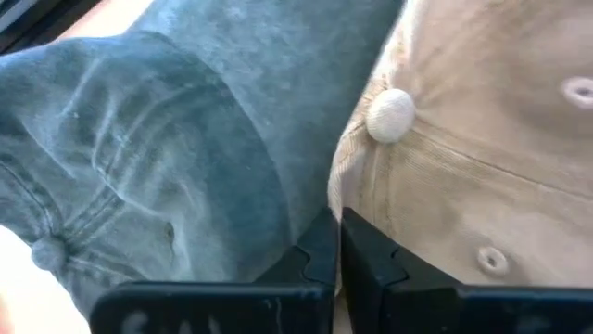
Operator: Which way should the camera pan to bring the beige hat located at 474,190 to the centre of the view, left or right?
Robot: right
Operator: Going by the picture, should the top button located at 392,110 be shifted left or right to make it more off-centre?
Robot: right
